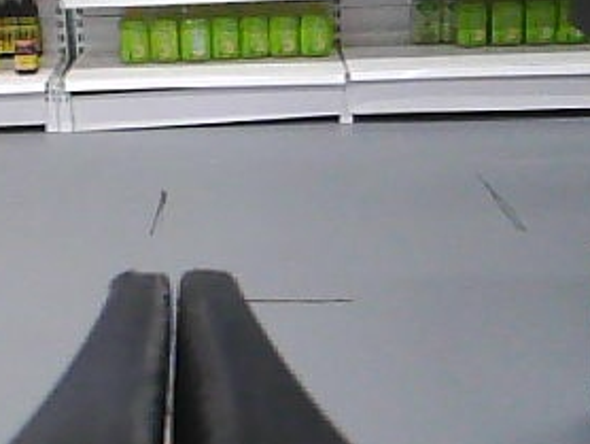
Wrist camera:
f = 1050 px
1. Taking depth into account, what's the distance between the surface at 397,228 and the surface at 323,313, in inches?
approximately 18.5 inches
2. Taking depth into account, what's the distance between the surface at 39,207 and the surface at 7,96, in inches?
approximately 25.8 inches
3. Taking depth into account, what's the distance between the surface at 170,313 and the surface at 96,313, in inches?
approximately 82.4 inches
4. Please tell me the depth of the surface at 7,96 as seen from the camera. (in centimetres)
approximately 318.9 centimetres
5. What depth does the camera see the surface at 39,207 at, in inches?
approximately 105.9 inches
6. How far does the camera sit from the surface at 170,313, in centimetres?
approximately 10.5 centimetres
